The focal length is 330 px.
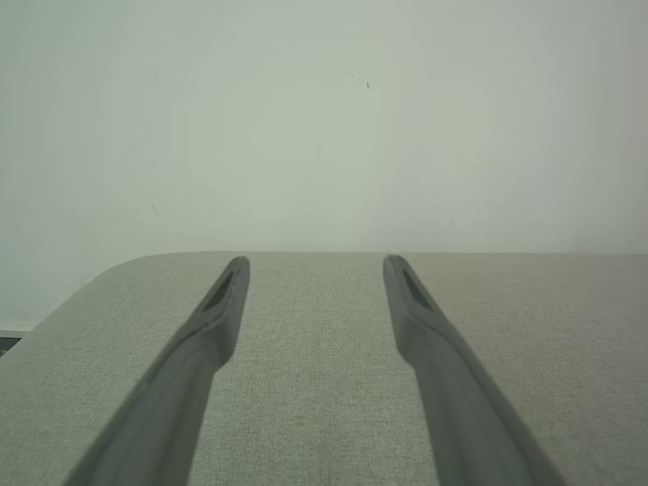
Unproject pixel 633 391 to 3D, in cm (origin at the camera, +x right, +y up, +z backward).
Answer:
(25.1, -12.0, -25.5)

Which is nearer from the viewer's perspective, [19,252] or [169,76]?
[169,76]

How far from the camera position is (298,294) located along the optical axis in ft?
1.24

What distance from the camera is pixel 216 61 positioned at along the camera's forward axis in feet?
1.83

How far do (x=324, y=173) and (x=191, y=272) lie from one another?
12.18 inches

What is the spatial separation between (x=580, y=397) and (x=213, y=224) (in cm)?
60.7

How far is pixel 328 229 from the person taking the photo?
0.67 m

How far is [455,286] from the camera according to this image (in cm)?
40.0

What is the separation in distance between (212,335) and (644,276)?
597 mm

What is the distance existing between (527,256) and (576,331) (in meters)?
0.20

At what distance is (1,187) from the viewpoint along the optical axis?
0.62 meters

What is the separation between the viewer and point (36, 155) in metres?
0.60

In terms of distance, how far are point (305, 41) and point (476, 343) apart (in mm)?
525

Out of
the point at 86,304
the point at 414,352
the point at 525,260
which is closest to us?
the point at 414,352

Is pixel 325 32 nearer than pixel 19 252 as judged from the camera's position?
Yes

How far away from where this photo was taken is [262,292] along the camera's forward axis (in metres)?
0.38

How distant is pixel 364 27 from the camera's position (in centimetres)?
54.8

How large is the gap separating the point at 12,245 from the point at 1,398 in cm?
58.6

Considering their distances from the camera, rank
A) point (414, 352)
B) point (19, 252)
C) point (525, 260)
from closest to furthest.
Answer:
point (414, 352) < point (525, 260) < point (19, 252)

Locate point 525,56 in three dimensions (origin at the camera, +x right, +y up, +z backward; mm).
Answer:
(344, 319, -569)

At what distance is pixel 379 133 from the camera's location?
23.86 inches

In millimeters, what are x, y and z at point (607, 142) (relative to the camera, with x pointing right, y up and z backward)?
(535, 191, -623)
